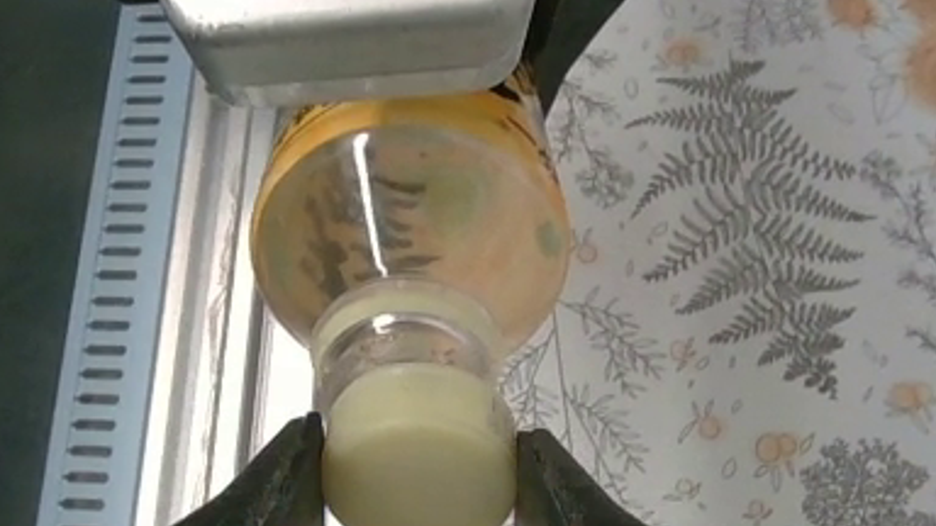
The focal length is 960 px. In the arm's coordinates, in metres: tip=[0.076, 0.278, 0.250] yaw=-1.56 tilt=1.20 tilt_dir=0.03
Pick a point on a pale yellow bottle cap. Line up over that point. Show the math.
Pale yellow bottle cap: at (418, 488)
Spot straight below the gripper: (422, 448)
Gap right in the image ~ 0.000 m
Gap up in the image ~ -0.007 m
Image right, in the arm's axes = (cos(yaw), sin(yaw)) = (cos(-1.56), sin(-1.56)) = (0.011, -1.000)
Image up, in the arm's axes = (-sin(yaw), cos(yaw)) = (1.000, 0.011)
Move = gap right * image right + gap up * image up = 0.000 * (0.011, -1.000) + (-0.007) * (1.000, 0.011) = (-0.007, 0.000) m
Target = tip + move = (0.076, 0.278) + (-0.007, 0.000) = (0.069, 0.278) m
Length of the move = sqrt((-0.007)**2 + 0.000**2) = 0.007 m
Lined up before the move (within 0.02 m)? 0.007 < 0.02, so yes
